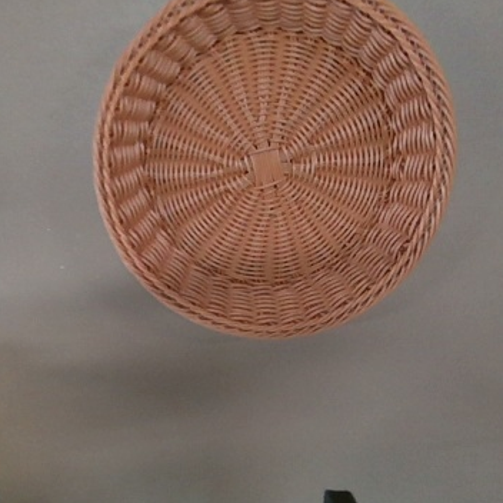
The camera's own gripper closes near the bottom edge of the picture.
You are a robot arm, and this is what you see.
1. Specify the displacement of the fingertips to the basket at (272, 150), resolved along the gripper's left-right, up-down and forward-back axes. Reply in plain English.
To get to the basket at (272, 150): 7.2 centimetres right, 14.6 centimetres up and 34.6 centimetres forward.
